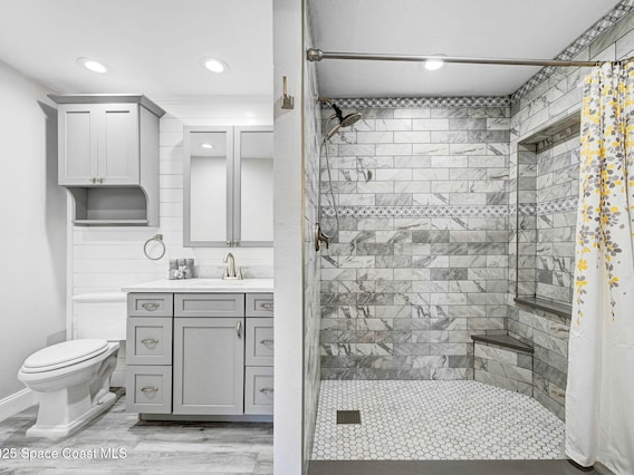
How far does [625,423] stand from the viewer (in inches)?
58.7

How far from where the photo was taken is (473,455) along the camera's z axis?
1810 mm

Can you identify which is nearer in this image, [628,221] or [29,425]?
[628,221]

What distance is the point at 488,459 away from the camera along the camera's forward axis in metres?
1.77

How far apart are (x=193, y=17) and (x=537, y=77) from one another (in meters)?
2.46

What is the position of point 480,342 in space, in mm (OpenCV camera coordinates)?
(1386, 891, 2708)

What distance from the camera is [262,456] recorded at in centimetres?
200

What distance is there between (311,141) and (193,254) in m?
1.65

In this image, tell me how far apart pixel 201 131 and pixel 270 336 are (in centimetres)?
181

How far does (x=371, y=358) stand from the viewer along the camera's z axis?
2.85m

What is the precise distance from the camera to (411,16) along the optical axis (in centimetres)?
188

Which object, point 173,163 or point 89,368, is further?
point 173,163

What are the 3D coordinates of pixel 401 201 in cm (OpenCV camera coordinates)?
(74, -32, 284)

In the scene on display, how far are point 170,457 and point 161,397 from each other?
17.5 inches

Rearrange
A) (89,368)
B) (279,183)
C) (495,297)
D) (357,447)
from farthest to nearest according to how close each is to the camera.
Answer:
(495,297) > (89,368) > (357,447) > (279,183)

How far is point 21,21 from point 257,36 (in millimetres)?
1394

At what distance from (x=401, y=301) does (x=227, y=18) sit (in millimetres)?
2418

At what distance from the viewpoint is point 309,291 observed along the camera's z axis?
1820 mm

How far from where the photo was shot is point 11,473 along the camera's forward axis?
6.20 ft

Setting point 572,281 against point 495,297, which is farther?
point 495,297

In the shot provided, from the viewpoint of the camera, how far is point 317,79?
2536mm

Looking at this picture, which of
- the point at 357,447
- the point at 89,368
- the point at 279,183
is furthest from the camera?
the point at 89,368

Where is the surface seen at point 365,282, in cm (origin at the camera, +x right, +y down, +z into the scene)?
(43, 40, 287)
